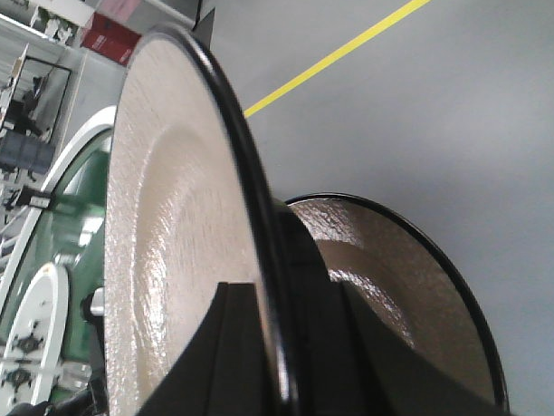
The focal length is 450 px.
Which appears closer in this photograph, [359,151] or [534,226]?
[534,226]

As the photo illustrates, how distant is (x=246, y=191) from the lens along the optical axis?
4.00 inches

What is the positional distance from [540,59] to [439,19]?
1.511 feet

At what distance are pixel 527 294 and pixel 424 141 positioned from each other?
0.57 meters

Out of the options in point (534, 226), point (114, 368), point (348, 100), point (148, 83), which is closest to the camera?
point (148, 83)

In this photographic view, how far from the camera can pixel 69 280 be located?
5.122 feet

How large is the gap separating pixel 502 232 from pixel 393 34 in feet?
3.05

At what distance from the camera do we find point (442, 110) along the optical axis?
4.691 feet

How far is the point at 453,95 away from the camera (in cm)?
141.4

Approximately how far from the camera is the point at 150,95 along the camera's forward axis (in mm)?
186

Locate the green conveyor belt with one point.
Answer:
[73,218]

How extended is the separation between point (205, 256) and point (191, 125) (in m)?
0.05

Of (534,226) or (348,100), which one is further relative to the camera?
(348,100)

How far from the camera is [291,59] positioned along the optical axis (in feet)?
7.21

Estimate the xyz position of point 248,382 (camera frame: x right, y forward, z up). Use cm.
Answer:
(-0.5, 7.7, -2.9)

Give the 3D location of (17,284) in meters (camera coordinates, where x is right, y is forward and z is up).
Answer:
(-1.230, 2.176, -0.361)

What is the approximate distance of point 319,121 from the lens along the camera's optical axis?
1884 millimetres

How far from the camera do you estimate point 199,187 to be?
0.18 metres
